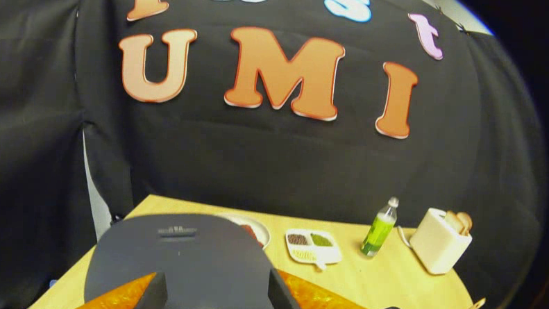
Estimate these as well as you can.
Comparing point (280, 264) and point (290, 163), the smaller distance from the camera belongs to point (280, 264).
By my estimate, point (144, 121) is 27.4 in from the camera.
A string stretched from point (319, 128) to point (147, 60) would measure 25.6 in.
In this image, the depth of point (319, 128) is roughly 27.4 in.
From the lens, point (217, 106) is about 26.4 in away.
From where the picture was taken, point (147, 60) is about 25.2 in away.
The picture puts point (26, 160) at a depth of 15.4 in.
